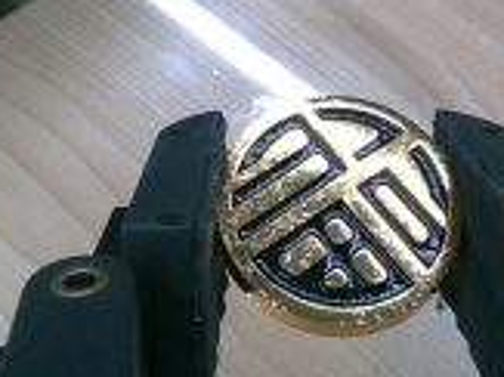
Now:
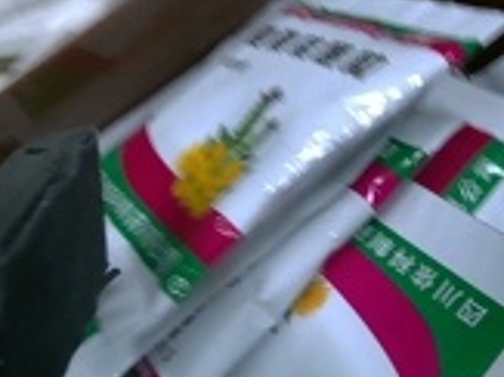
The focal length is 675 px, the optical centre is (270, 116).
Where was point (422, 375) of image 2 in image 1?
out of view
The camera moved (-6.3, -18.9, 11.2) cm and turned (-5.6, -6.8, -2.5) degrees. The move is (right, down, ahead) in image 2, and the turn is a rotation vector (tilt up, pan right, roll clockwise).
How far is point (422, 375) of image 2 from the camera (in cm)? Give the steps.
Match in image 1: out of view, so can't triangulate
Depth by eye ≈ 10.0 cm
